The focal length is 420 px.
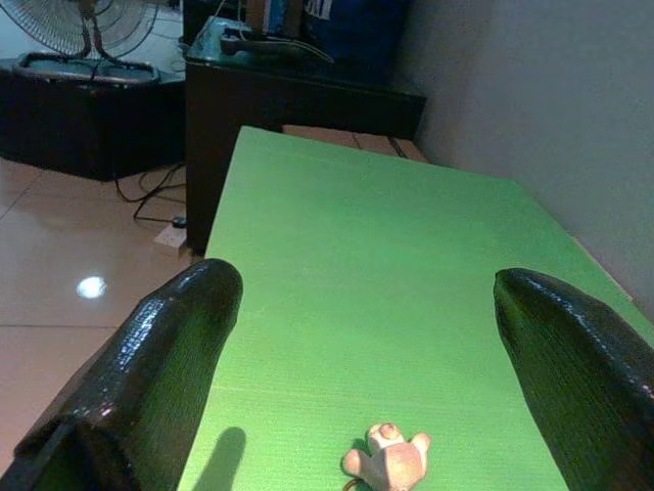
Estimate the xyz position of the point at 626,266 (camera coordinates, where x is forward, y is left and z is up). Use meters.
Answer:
(0.476, -0.346, -0.023)

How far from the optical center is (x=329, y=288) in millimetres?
356

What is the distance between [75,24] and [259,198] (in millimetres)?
1044

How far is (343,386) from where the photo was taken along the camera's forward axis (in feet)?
0.916

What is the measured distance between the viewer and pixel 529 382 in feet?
0.286

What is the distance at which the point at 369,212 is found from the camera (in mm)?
482

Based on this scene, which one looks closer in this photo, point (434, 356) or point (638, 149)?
point (434, 356)

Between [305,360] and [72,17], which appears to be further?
[72,17]

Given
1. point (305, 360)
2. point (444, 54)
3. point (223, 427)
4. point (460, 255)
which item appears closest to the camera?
point (223, 427)

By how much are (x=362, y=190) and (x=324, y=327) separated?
248 millimetres

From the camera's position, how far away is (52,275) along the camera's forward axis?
931 millimetres

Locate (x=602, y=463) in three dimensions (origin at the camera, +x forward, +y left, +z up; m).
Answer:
(0.066, -0.044, -0.035)

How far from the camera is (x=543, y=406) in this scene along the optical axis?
83mm

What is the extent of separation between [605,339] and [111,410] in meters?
0.076

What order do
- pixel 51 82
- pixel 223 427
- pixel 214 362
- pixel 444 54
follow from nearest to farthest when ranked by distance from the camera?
pixel 214 362
pixel 223 427
pixel 444 54
pixel 51 82

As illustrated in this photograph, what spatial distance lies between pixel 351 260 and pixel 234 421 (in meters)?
0.195

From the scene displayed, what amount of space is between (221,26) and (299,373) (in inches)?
39.29

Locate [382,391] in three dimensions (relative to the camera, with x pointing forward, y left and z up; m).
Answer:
(0.284, -0.036, -0.099)

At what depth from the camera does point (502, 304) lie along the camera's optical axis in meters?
0.096

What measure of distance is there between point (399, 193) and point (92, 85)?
1001 mm

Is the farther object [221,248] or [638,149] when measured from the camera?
[638,149]

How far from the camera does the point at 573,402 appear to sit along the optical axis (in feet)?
0.236

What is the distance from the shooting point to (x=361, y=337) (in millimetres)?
319
